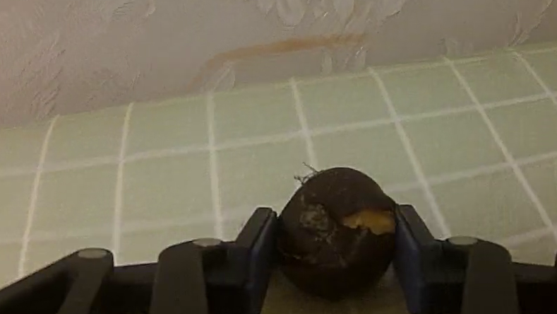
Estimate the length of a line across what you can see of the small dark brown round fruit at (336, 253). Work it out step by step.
Physical span ~ 3.8 cm
Endpoints: (336, 167), (336, 300)
Span in pixels = 300 - 167 = 133 px
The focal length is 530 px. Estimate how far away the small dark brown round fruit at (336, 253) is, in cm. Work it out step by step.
Depth = focal length * physical span / span in pixels = 530 * 3.8 / 133 = 15.1 cm
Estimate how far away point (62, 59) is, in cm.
22.6
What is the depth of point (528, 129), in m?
0.217
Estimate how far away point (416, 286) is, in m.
0.108
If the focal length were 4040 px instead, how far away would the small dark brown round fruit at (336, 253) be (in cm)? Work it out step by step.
Depth = focal length * physical span / span in pixels = 4040 * 3.8 / 133 = 115.4 cm
